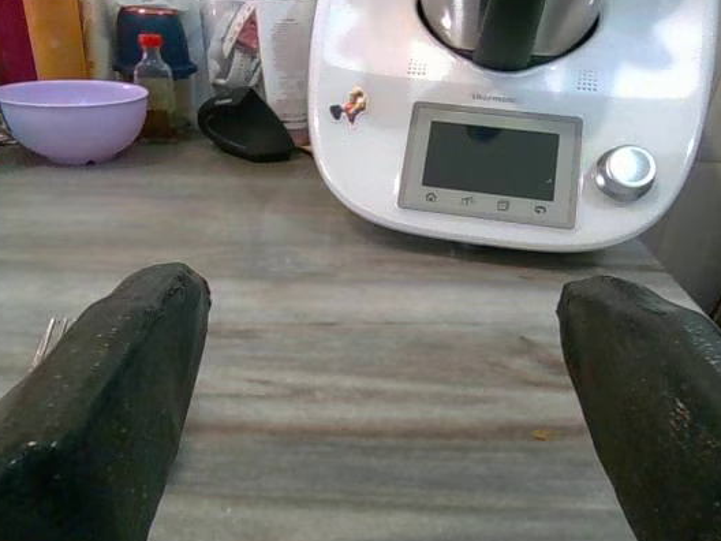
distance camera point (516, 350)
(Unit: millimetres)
297 millimetres

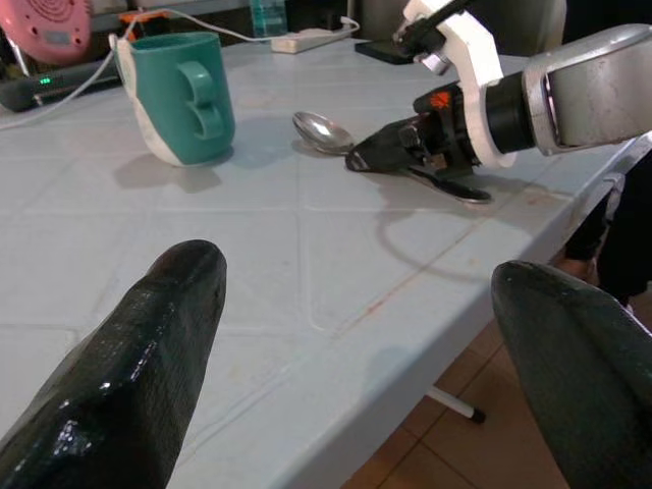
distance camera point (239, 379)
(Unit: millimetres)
175 millimetres

